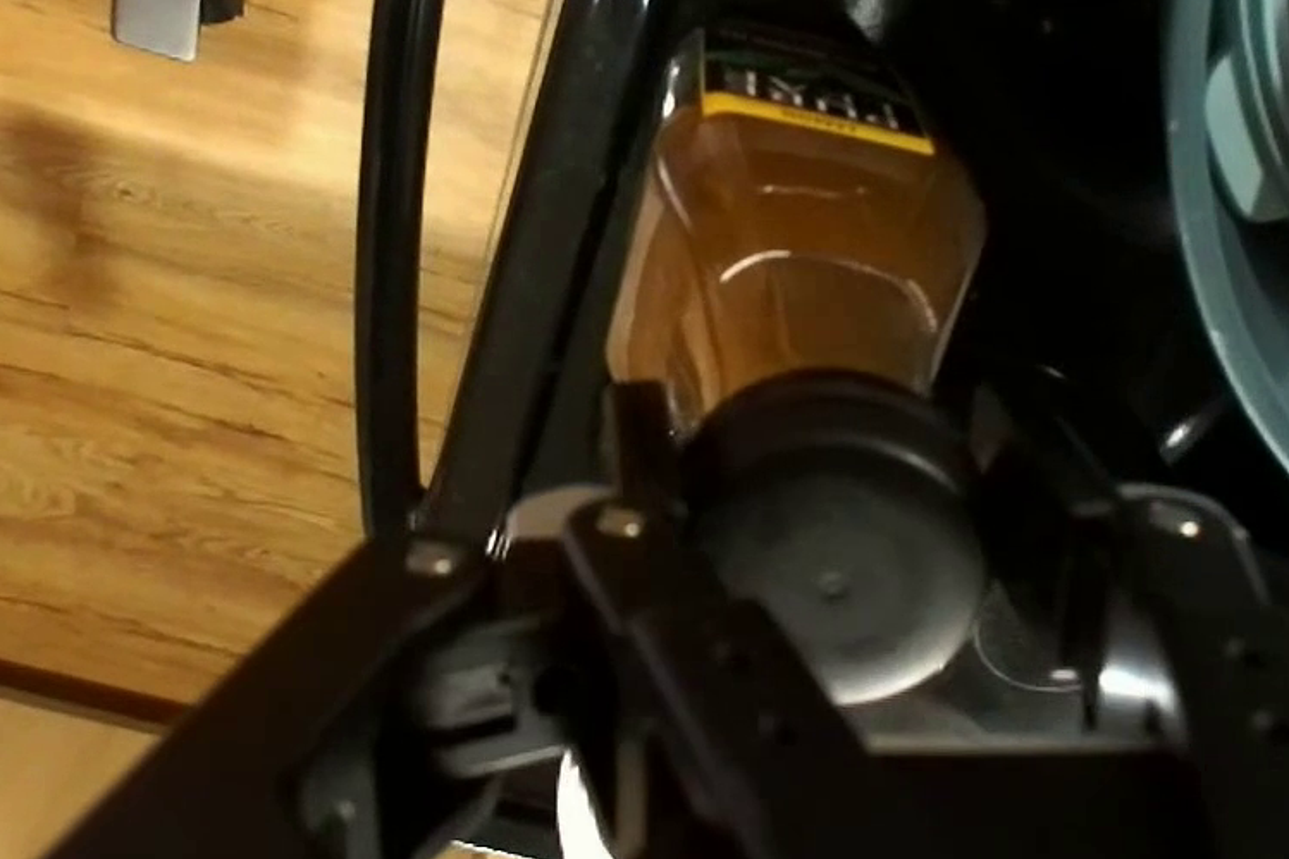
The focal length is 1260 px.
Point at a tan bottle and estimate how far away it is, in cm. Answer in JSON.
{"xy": [813, 217], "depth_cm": 21.3}
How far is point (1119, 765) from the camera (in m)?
0.10
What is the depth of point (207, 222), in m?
1.33
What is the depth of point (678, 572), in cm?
11.9
